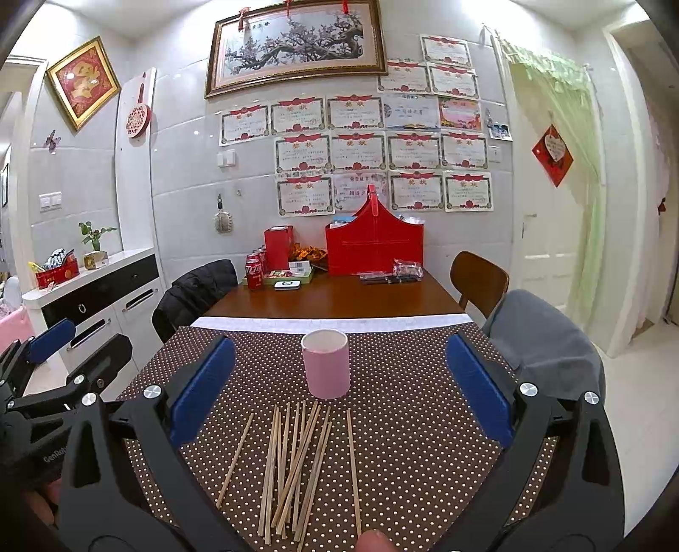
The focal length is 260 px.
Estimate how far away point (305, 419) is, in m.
0.379
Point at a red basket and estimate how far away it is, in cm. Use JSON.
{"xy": [376, 242], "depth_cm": 107.2}
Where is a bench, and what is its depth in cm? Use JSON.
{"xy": [407, 423], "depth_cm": 35.5}
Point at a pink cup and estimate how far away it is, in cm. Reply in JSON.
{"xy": [326, 364], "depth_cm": 40.8}
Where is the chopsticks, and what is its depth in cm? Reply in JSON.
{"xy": [292, 463], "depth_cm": 28.7}
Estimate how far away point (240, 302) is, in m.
0.883
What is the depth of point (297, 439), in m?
0.335
